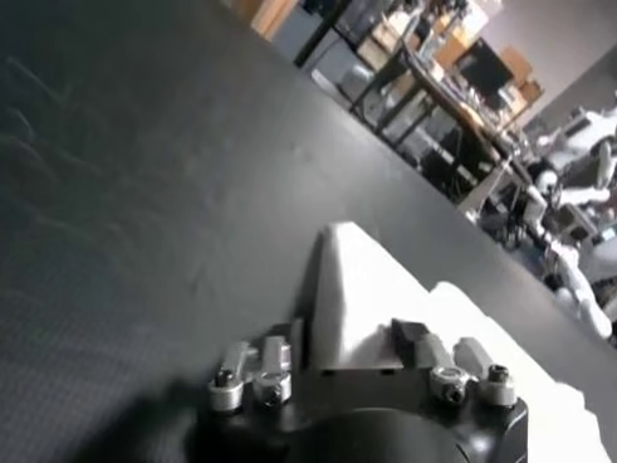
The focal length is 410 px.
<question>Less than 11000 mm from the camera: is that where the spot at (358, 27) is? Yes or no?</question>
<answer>yes</answer>
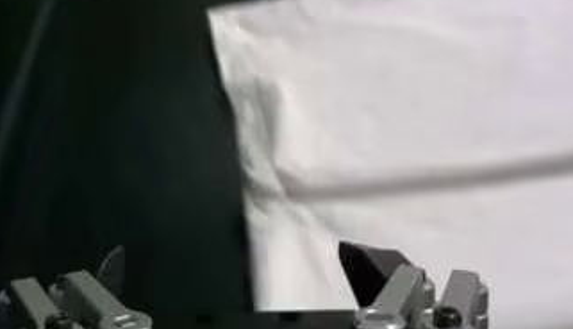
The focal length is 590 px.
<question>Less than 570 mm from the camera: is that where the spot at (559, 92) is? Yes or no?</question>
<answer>yes</answer>
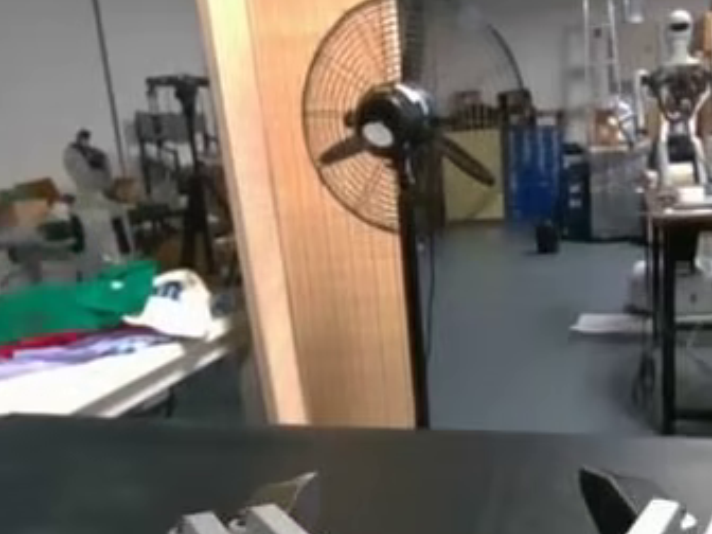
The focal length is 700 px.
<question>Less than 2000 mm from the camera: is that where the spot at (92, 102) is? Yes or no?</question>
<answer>no</answer>
